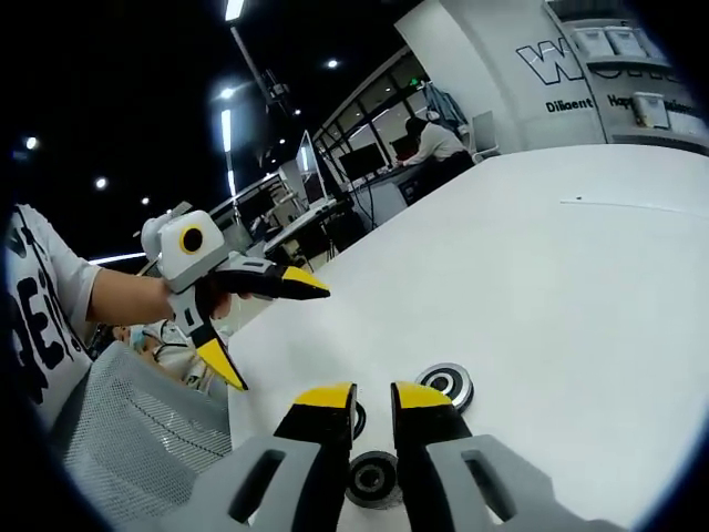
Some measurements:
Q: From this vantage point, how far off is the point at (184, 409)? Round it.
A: approximately 7 inches
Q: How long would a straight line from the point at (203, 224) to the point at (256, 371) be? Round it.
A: approximately 9 inches
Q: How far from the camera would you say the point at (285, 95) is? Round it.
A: approximately 25 inches
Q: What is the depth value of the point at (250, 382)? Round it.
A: approximately 11 inches
